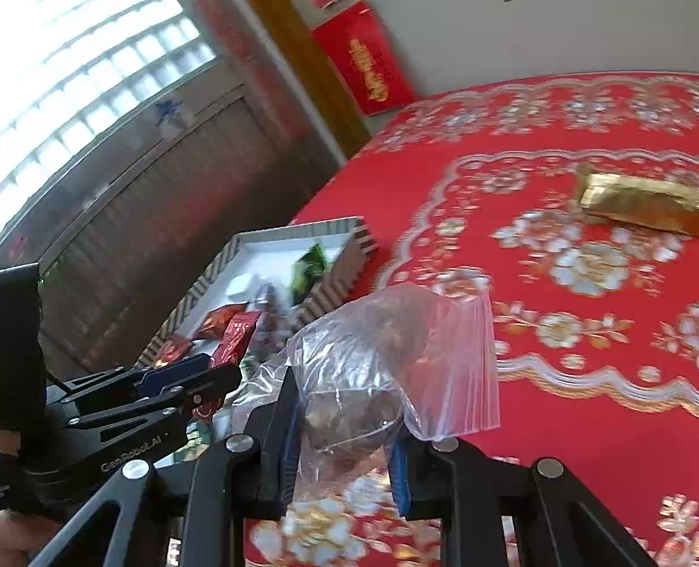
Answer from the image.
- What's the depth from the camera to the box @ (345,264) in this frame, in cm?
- About 31.2 centimetres
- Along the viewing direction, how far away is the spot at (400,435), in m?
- About 0.086 metres
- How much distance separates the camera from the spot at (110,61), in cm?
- About 42.5 centimetres
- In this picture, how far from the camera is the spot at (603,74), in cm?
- About 39.5 centimetres
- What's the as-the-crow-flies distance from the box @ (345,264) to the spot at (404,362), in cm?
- About 21.2 centimetres
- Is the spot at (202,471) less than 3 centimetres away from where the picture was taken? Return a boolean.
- False
